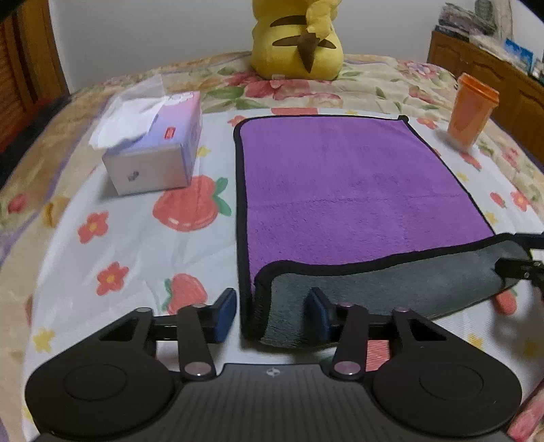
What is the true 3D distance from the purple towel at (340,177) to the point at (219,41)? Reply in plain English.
Just about 145.2 cm.
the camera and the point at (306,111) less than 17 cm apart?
No.
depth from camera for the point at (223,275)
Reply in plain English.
The camera is 19.0 cm from the point at (223,275).
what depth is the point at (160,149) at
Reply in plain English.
21.3 cm from the camera.
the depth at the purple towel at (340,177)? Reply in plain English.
Maybe 26.2 cm.
